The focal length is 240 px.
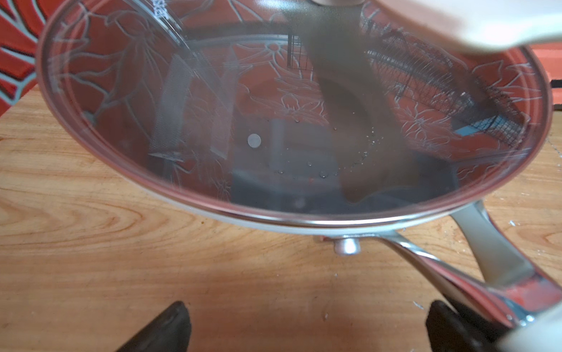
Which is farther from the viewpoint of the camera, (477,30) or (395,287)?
(395,287)

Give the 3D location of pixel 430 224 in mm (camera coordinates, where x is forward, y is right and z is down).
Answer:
(177, 119, 36)

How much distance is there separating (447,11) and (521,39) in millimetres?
19

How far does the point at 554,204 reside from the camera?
0.186 m

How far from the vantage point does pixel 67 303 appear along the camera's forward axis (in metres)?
0.155

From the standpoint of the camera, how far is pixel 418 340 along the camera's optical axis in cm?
13.5

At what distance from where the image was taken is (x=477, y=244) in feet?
0.257

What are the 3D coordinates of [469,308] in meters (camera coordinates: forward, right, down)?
(0.068, 0.059, 0.039)

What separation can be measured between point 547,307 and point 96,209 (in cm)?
24.5

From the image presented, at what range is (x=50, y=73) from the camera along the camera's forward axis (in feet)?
0.387

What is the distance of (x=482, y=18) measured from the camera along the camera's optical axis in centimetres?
5.5

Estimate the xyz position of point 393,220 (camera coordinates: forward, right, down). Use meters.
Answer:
(0.078, 0.038, 0.014)

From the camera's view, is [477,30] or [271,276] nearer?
[477,30]

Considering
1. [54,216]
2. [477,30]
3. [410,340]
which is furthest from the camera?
[54,216]

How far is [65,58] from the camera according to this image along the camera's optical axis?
0.416ft

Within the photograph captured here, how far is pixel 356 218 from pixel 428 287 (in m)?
0.119

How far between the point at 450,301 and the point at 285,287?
0.102m

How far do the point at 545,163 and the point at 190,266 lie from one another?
0.336 m

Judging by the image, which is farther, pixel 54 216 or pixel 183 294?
pixel 54 216

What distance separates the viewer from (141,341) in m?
0.074

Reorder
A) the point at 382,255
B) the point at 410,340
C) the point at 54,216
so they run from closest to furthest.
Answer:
the point at 410,340, the point at 382,255, the point at 54,216

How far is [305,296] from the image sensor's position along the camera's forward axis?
152 millimetres
